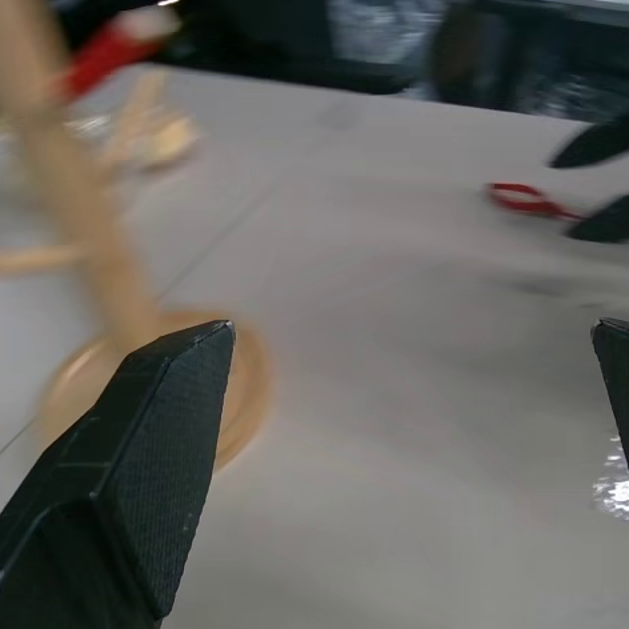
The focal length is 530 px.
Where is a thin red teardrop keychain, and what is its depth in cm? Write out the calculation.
Pixel: (525, 197)
Endpoints: (487, 190), (569, 209)
Size in pixels = √((569 − 487)² + (209 − 190)²) = 84 px
Physical size ≈ 7.2 cm
Distance = focal length × physical size ÷ size in pixels = 530 × 7.2 ÷ 84 = 45.4 cm
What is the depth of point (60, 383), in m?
0.318
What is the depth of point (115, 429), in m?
0.063
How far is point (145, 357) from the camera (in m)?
0.077
